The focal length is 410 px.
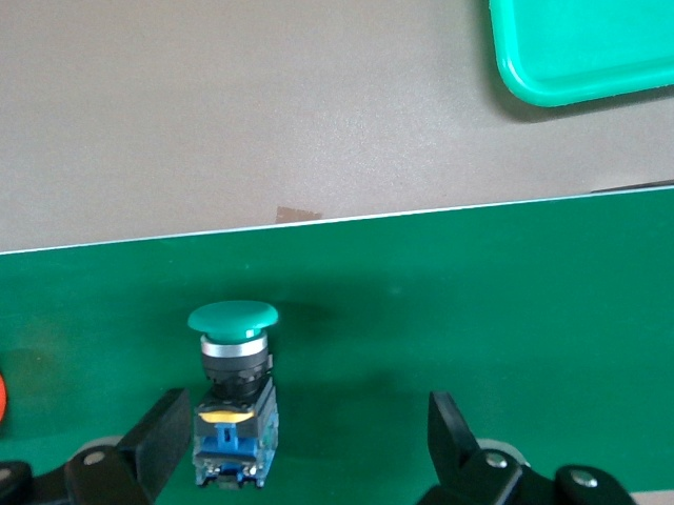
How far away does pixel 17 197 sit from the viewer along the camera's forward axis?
0.875 ft

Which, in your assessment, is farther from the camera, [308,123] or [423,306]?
[308,123]

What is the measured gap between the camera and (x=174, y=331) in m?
0.195

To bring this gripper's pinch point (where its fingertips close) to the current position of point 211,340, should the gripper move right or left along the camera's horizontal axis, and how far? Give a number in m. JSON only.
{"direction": "left", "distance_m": 0.043}

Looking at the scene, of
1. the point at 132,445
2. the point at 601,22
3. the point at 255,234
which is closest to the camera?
the point at 132,445

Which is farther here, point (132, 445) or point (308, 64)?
point (308, 64)

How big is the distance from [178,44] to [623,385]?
1.034 ft

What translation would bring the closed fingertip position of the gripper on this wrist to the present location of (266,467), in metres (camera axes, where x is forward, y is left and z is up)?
(0.011, 0.021, -0.033)

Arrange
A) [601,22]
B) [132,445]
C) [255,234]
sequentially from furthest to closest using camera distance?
1. [601,22]
2. [255,234]
3. [132,445]

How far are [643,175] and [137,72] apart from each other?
32.8 cm

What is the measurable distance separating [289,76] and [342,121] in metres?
0.044

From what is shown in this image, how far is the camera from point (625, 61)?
0.248m

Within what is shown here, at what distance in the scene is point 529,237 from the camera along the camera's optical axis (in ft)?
0.619

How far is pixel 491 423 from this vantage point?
196mm

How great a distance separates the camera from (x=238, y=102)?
258mm

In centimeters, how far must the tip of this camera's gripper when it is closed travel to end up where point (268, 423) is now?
2.9

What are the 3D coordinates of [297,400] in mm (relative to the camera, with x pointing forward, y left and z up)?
(197, 20, -71)

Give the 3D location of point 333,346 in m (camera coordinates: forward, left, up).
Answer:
(0.194, 0.003, -0.044)

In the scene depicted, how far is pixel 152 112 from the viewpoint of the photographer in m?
0.260

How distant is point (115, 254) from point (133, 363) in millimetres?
54

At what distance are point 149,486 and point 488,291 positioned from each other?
0.154 meters

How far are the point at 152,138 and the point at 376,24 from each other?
15.9cm

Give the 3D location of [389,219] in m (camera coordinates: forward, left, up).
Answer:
(0.189, -0.023, 0.016)

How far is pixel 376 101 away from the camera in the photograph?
0.839ft

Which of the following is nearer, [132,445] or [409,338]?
[132,445]

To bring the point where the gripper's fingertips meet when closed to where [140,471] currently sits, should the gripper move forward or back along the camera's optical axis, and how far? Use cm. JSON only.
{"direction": "back", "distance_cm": 5.1}

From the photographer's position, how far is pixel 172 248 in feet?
0.629
